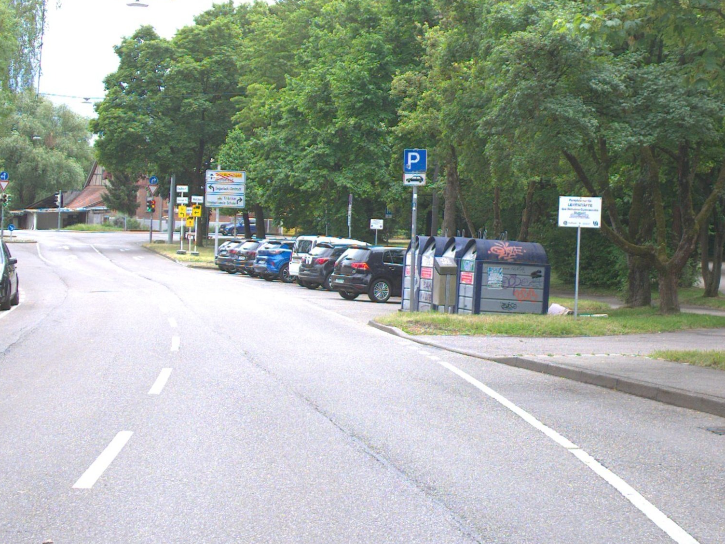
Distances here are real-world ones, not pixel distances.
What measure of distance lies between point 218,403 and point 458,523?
22.1 ft

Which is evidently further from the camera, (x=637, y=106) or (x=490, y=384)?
(x=637, y=106)

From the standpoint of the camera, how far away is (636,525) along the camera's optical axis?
909 centimetres

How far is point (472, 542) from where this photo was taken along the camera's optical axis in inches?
341

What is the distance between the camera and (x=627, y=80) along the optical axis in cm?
2901

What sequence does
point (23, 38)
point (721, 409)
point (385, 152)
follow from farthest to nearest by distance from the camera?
point (385, 152) → point (23, 38) → point (721, 409)

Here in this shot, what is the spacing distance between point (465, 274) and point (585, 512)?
20.5 m

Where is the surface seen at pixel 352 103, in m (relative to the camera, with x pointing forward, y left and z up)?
(54.54, 0.32, 5.53)

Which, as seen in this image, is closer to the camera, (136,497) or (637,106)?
(136,497)

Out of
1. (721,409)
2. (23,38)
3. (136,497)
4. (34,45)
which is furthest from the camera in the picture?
(34,45)

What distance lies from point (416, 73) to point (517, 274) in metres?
23.7

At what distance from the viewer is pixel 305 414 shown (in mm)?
14552

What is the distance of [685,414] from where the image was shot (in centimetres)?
1485

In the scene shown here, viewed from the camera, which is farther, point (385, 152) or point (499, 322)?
point (385, 152)

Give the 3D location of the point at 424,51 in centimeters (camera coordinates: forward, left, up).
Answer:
(5523, -208, 730)

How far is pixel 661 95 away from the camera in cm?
2929

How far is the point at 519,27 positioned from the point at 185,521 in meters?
21.6

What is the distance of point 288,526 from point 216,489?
52.8 inches

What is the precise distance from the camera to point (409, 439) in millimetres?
12872

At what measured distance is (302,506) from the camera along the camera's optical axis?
31.6 feet

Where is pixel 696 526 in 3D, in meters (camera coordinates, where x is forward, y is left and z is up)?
(9.02, -1.83, -1.38)

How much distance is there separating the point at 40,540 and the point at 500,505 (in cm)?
277

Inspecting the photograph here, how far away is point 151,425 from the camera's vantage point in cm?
1358
